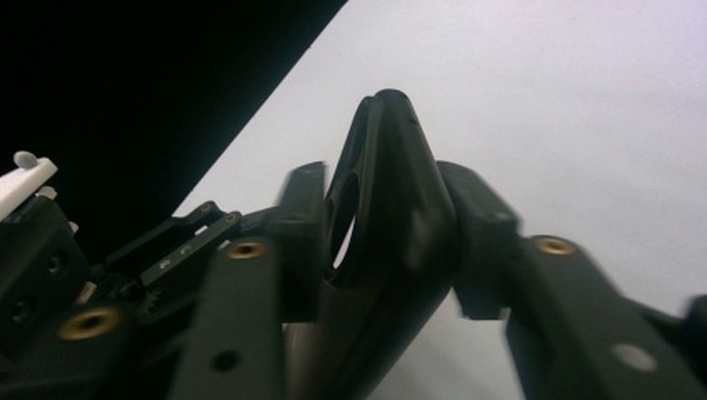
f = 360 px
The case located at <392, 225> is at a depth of 7.7 cm.
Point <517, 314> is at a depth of 7.0 cm.
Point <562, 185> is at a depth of 21.4 cm.
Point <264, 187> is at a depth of 39.0 cm.
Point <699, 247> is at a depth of 16.5 cm.
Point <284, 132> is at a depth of 42.8 cm.
